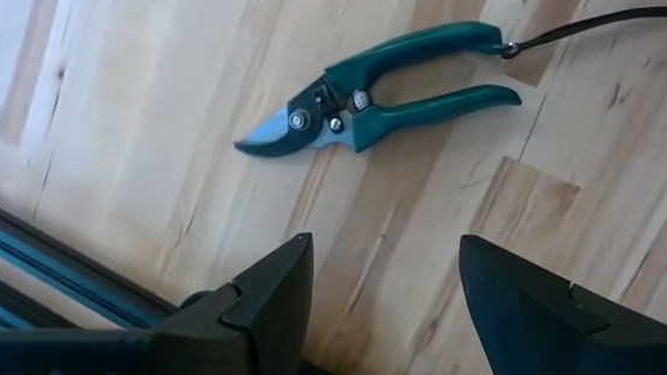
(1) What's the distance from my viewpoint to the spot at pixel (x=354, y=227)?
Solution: Estimated at 9.4 inches.
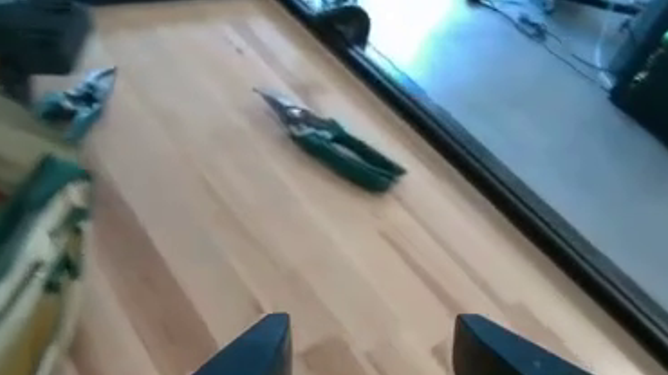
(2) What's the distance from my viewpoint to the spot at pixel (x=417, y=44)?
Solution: Estimated at 111.1 inches.
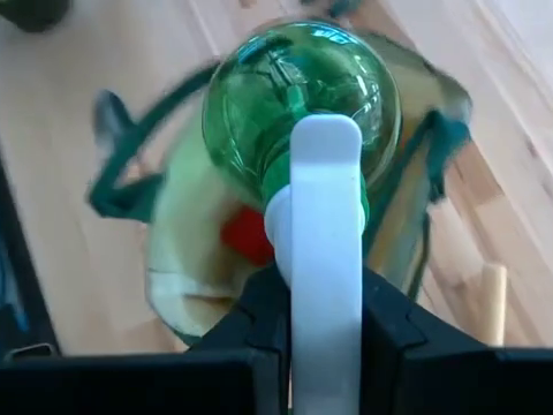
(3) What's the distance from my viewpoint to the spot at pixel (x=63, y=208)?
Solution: Estimated at 13.4 inches.
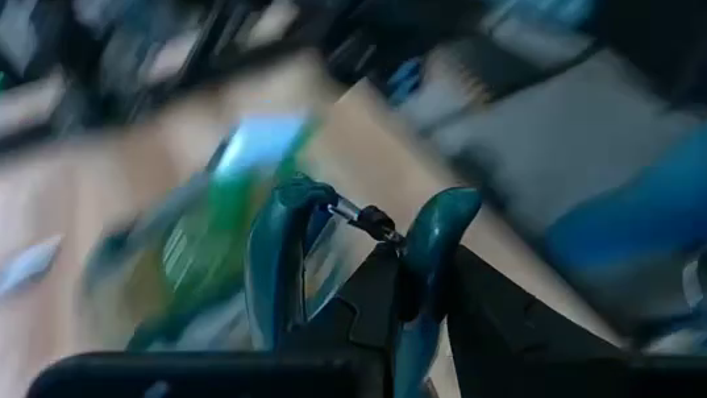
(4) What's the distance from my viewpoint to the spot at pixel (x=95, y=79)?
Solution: Estimated at 25.7 inches.
